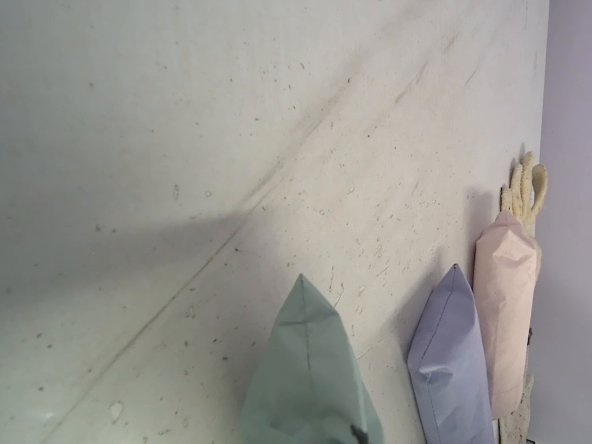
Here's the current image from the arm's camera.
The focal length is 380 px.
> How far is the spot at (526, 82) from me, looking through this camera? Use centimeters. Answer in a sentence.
From where the picture was taken, the spot at (526, 82) is about 39.9 centimeters away.
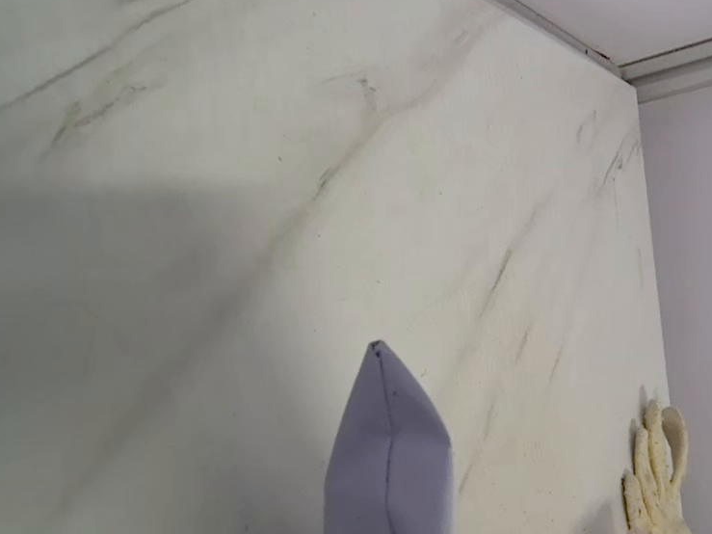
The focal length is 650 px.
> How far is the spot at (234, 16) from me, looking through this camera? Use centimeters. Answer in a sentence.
From where the picture was taken, the spot at (234, 16) is about 17.7 centimeters away.
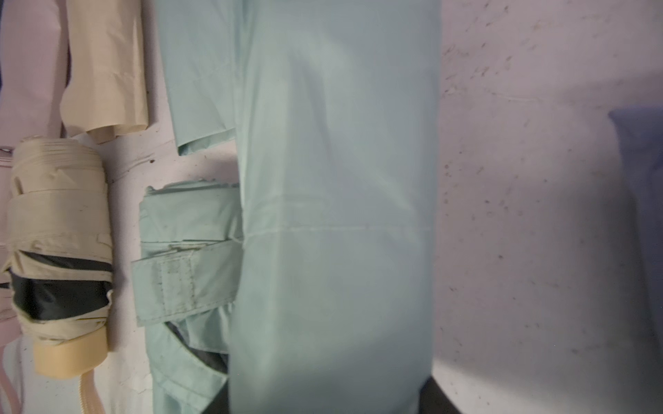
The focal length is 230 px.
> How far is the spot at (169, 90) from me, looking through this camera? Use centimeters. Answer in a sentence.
From where the picture was taken, the spot at (169, 90) is about 16.3 centimeters away.
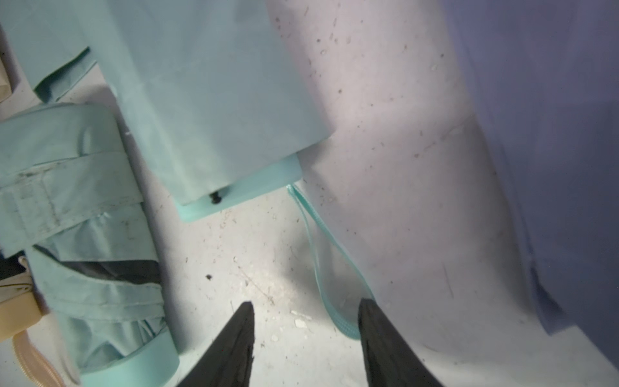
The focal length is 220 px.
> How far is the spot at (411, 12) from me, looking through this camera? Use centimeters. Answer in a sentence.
From where the picture was taken, the spot at (411, 12) is about 9.2 centimeters away.
